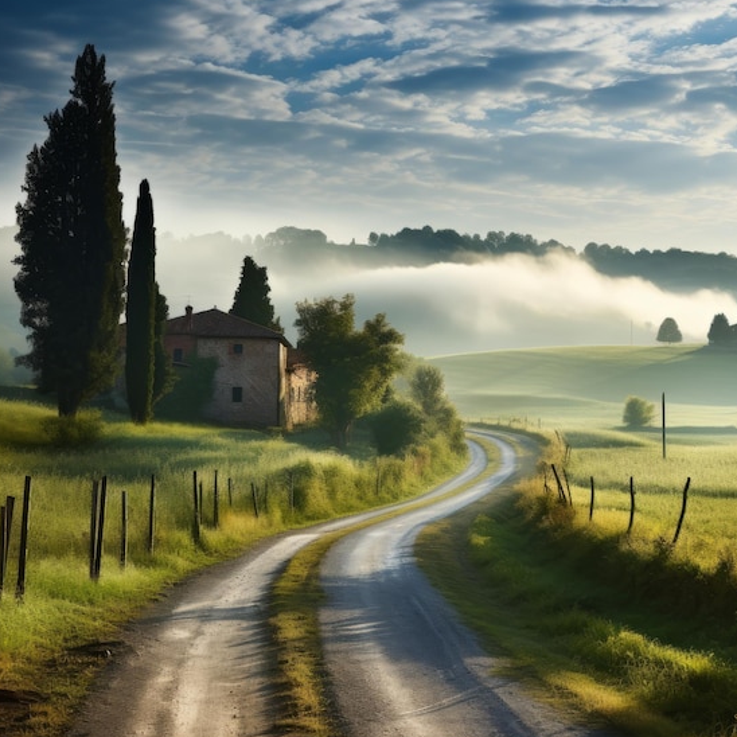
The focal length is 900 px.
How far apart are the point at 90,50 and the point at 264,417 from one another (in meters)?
30.7

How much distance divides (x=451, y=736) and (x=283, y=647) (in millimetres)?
5315

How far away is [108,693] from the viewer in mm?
12854

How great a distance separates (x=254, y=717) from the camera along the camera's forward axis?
38.4 ft

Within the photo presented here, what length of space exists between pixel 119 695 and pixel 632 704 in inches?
287

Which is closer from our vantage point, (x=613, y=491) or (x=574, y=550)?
(x=574, y=550)

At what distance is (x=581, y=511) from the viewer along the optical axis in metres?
30.4

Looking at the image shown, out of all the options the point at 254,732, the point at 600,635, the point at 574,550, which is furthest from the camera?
the point at 574,550

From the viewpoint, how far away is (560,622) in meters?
18.3

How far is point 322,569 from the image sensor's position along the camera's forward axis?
2486cm

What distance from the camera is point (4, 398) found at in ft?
209

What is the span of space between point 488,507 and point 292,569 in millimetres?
19889

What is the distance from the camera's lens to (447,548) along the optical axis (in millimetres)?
30640

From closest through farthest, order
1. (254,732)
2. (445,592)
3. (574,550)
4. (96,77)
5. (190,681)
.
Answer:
1. (254,732)
2. (190,681)
3. (445,592)
4. (574,550)
5. (96,77)

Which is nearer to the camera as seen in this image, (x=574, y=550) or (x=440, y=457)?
(x=574, y=550)

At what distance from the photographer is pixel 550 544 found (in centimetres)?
2902

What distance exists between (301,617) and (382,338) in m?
54.7

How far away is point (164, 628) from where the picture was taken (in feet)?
56.7

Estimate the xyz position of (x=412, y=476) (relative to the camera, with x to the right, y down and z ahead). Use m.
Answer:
(2.87, 7.11, 58.69)

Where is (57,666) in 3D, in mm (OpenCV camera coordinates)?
(-4975, 4763, 14340)

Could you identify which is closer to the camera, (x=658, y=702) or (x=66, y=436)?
(x=658, y=702)

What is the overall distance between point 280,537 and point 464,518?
961cm

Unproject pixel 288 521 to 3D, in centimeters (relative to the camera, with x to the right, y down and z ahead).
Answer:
(-341, 651, 3817)
